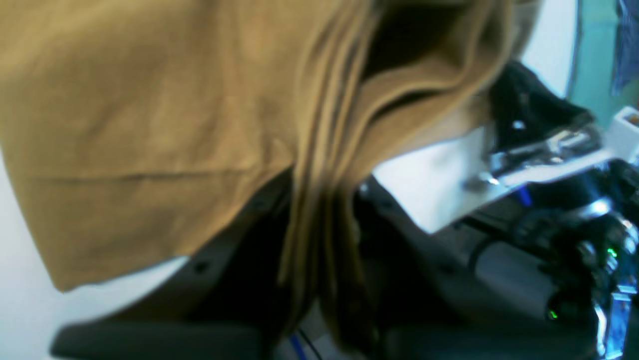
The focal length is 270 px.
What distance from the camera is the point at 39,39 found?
111 millimetres

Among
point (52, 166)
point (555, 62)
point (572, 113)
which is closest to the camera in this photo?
point (52, 166)

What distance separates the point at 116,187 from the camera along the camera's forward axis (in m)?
0.141

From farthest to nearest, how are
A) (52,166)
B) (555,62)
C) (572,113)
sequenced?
(555,62), (572,113), (52,166)

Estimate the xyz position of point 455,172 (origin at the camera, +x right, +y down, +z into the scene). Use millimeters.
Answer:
(133, -10, 276)

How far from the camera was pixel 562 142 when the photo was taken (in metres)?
0.210

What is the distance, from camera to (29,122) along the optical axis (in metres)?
0.117

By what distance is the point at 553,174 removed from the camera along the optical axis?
22.3 centimetres

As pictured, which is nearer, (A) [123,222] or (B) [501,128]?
(A) [123,222]

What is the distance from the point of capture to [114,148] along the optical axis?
0.447 ft

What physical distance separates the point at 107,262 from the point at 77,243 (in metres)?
0.018

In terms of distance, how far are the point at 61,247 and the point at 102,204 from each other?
2.9cm

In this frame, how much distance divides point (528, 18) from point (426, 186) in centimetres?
18.4

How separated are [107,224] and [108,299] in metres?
0.047

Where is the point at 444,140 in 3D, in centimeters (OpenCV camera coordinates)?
(11.2, -3.9, 25.3)

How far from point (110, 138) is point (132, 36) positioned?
0.164 feet

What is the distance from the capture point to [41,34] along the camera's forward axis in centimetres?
11.2

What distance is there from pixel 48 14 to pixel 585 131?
0.332 metres

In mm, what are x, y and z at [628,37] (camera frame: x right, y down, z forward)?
(394, -188, 341)

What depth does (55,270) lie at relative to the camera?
140 millimetres

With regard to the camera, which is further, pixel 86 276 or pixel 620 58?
pixel 620 58

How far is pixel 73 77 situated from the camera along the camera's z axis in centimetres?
12.0

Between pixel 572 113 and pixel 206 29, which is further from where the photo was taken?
pixel 572 113
